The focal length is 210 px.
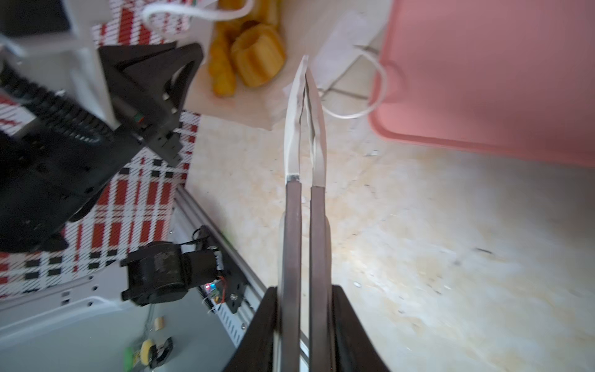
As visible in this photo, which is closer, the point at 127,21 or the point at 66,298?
the point at 66,298

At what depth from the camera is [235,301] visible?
1.241 ft

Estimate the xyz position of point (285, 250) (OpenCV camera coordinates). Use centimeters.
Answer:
(-0.6, 2.3, 7.5)

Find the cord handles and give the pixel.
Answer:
(371, 106)

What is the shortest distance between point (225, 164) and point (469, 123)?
0.42 m

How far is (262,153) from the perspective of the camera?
37.3cm

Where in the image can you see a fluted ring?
(257,56)

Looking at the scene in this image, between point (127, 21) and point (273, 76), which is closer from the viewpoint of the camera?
point (273, 76)

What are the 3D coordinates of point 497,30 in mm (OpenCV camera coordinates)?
(162, -117, 172)

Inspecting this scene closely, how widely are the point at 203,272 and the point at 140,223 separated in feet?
1.17

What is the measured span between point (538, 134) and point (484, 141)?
0.099 ft

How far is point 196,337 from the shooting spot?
1.592ft

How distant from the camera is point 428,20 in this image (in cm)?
20.7

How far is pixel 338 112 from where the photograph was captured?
0.27 meters

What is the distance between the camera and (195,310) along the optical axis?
495 millimetres

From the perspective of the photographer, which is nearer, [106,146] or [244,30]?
[106,146]

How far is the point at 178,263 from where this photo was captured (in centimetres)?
34.8

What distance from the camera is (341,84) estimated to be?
272 millimetres

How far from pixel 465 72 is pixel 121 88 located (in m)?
0.28
